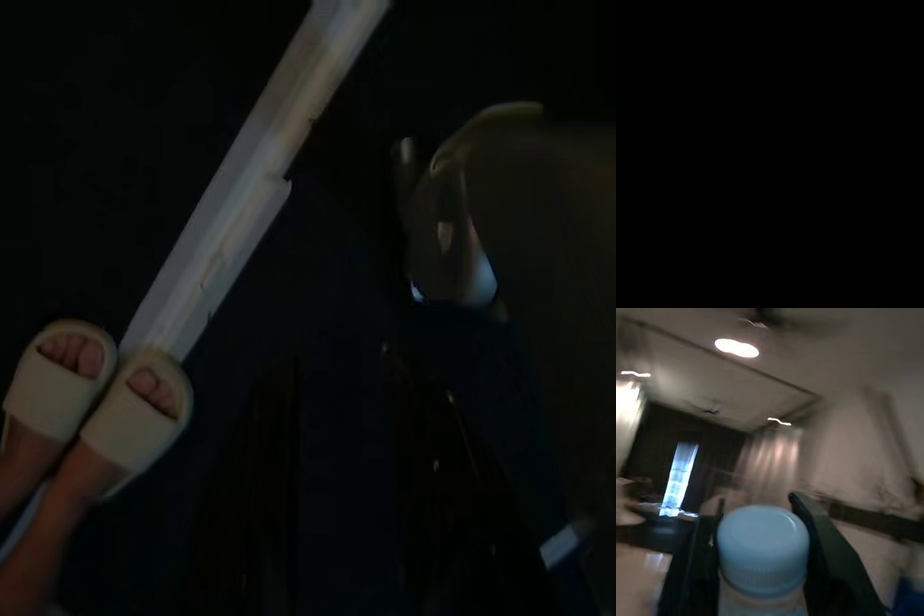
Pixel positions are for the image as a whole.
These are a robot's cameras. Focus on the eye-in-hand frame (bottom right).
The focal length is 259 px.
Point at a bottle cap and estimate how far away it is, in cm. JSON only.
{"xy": [763, 542], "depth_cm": 7.3}
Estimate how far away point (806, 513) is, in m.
0.083
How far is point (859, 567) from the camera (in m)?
0.075
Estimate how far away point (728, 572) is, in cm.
7.4
